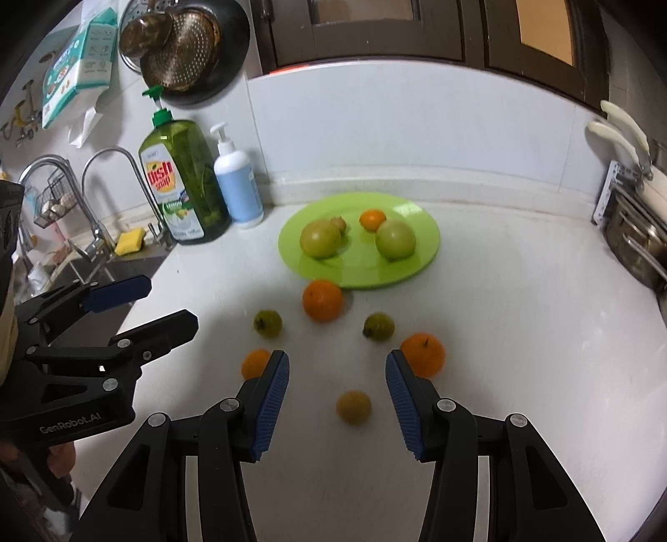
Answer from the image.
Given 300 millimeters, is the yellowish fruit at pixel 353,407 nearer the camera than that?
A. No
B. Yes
B. Yes
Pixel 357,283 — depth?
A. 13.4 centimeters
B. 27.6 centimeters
B. 27.6 centimeters
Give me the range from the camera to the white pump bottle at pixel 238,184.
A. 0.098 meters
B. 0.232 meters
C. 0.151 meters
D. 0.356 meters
D. 0.356 meters
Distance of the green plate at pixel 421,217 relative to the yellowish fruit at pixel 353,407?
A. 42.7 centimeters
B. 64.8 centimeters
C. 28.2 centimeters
C. 28.2 centimeters
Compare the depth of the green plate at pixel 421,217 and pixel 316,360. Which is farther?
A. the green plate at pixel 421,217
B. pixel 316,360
A. the green plate at pixel 421,217
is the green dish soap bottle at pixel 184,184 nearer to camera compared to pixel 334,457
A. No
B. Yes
A. No
